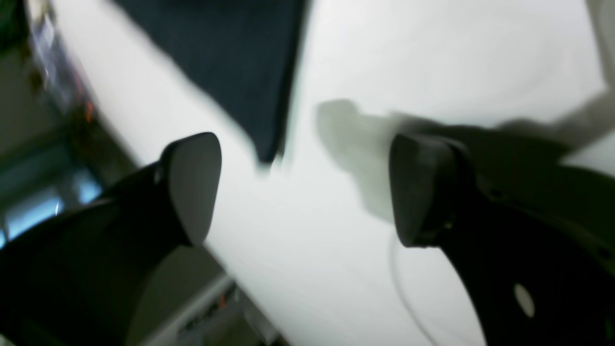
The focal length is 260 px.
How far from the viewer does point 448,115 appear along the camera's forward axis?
9.4 cm

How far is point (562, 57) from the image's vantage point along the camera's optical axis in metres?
0.067

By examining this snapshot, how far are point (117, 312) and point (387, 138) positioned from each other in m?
0.108

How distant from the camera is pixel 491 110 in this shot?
0.084 m

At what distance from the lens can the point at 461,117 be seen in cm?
9.1

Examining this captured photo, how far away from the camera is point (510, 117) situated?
82 mm

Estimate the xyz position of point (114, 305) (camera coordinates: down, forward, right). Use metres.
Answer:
(0.030, 0.059, -0.045)

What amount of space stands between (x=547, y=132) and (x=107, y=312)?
0.126 meters

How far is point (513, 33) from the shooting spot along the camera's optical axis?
71 mm

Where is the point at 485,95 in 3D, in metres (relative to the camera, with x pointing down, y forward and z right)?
(-0.026, 0.083, 0.055)

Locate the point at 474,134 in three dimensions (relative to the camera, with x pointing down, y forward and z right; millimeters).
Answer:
(-14, 92, 57)

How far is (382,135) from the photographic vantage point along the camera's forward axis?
0.388 feet

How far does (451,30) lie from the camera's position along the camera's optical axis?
0.264ft

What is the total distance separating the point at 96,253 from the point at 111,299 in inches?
0.47

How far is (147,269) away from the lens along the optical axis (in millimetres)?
68

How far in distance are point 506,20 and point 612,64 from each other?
0.088 feet
